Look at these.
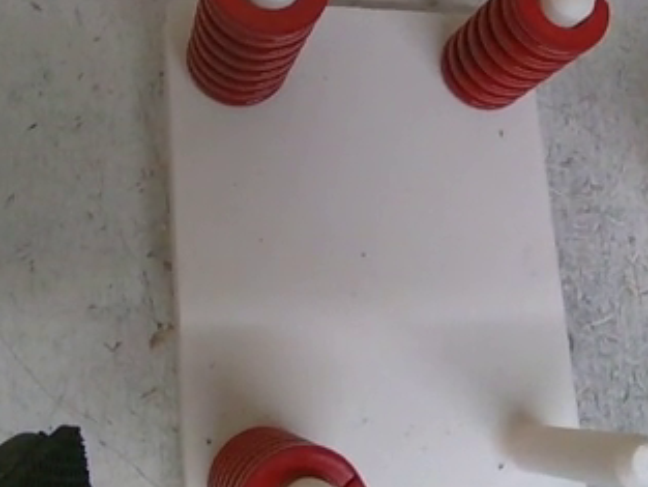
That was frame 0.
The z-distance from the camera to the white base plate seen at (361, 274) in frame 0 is 24.0 cm.
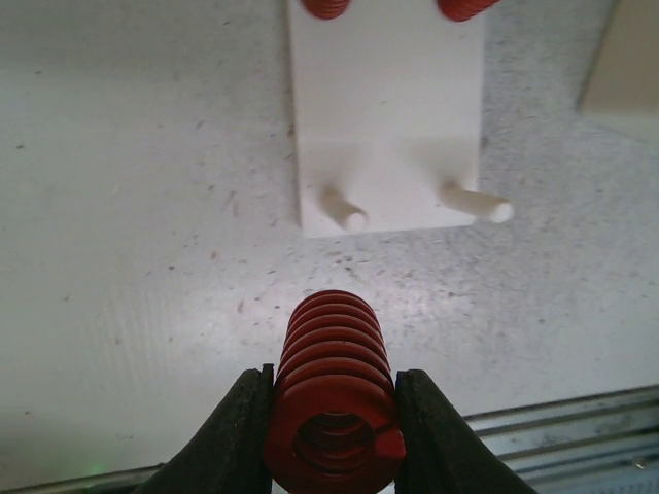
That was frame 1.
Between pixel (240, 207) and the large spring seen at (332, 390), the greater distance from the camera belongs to pixel (240, 207).
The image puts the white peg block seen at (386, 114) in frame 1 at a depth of 24.5 cm.
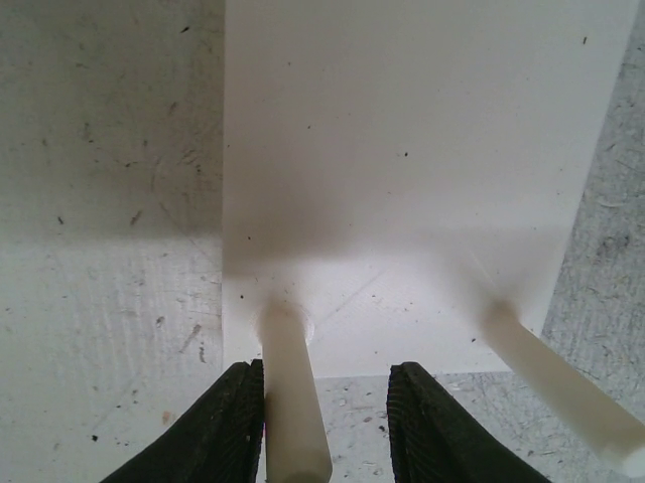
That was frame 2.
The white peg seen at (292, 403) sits 9.2 cm from the camera.
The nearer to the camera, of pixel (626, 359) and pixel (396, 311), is pixel (396, 311).
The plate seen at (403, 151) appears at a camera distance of 13.5 cm.
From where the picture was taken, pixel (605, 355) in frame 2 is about 18.0 cm away.
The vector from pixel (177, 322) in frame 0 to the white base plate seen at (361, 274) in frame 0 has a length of 5.4 cm.
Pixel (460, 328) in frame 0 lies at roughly 24.4 cm from the camera.
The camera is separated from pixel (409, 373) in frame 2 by 8.3 cm.
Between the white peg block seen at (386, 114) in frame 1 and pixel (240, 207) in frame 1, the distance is 10.7 cm.
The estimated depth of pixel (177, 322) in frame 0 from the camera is 22.5 cm.
